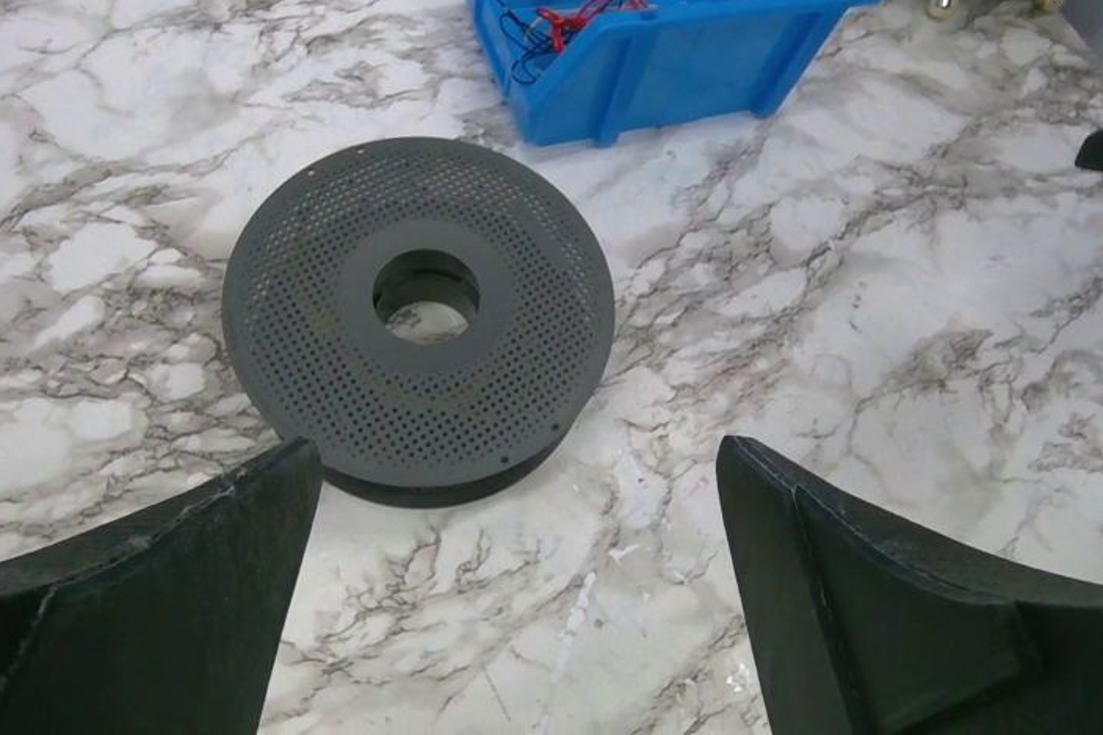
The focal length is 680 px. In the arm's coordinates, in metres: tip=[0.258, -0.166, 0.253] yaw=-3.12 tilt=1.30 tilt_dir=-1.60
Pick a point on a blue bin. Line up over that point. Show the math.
Blue bin: at (697, 57)
Where the gripper would land: (468, 582)
Error right in the picture: about 0.131 m
Error up in the picture: about 0.319 m
Picture right, in the arm's axes = (cos(yaw), sin(yaw)) = (cos(-3.12), sin(-3.12)) = (-1.000, -0.022)
Picture up, in the arm's axes = (-sin(yaw), cos(yaw)) = (0.022, -1.000)
Move = error right * picture right + error up * picture up = 0.131 * (-1.000, -0.022) + 0.319 * (0.022, -1.000) = (-0.124, -0.322) m
Target = tip + move = (0.258, -0.166) + (-0.124, -0.322) = (0.134, -0.488) m
Distance to move = sqrt((-0.124)^2 + (-0.322)^2) = 0.345 m
Lined up before the move (within 0.02 m)? 0.345 >= 0.02, so no
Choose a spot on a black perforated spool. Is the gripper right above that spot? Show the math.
Black perforated spool: at (408, 221)
Where the gripper would land: (468, 582)
Error right in the picture: about -0.043 m
Error up in the picture: about 0.176 m
Picture right, in the arm's axes = (cos(yaw), sin(yaw)) = (cos(-3.12), sin(-3.12)) = (-1.000, -0.022)
Picture up, in the arm's axes = (-sin(yaw), cos(yaw)) = (0.022, -1.000)
Move = error right * picture right + error up * picture up = -0.043 * (-1.000, -0.022) + 0.176 * (0.022, -1.000) = (0.047, -0.175) m
Target = tip + move = (0.258, -0.166) + (0.047, -0.175) = (0.305, -0.341) m
Distance to move = sqrt(0.047^2 + (-0.175)^2) = 0.181 m
Lined up (within 0.02 m)? 0.181 >= 0.02, so no
